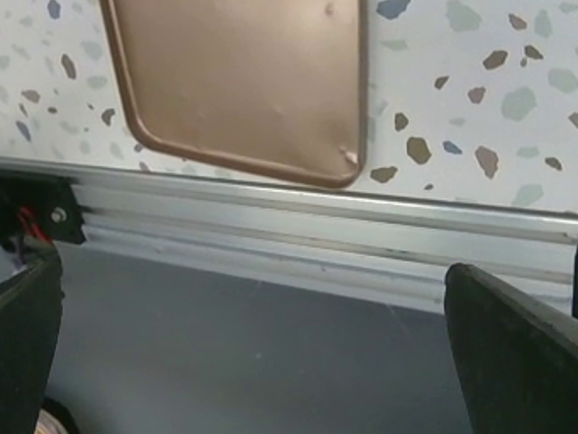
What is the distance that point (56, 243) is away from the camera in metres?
0.64

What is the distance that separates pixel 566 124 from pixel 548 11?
6.3 centimetres

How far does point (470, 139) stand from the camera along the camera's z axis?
386mm

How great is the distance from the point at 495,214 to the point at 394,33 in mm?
126

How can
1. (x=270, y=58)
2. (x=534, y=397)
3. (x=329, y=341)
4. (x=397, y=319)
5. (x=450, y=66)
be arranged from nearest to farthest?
(x=534, y=397), (x=450, y=66), (x=270, y=58), (x=397, y=319), (x=329, y=341)

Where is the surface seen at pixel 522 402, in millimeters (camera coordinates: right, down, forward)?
(38, 30, 110)

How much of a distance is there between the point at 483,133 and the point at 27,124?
15.12 inches

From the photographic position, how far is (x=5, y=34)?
512mm

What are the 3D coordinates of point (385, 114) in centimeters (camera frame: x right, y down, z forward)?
(5.8, -6.2, 40.2)

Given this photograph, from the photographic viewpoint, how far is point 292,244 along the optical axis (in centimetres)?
49.7

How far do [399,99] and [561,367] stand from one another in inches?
12.22

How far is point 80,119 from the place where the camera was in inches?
20.83

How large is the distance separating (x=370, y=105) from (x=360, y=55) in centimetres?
3.6

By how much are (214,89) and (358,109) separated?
0.343ft

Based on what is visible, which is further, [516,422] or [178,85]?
[178,85]

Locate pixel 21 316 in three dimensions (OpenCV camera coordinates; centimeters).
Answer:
(-5.1, 1.9, 12.5)

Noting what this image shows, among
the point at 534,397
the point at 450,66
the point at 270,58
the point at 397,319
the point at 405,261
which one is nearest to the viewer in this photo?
the point at 534,397

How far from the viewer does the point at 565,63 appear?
1.111ft

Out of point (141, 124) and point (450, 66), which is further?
point (141, 124)

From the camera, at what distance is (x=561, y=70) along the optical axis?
0.34 m

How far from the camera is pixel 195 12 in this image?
41.9 cm

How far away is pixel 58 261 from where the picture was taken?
0.60 m

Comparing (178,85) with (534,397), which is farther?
(178,85)
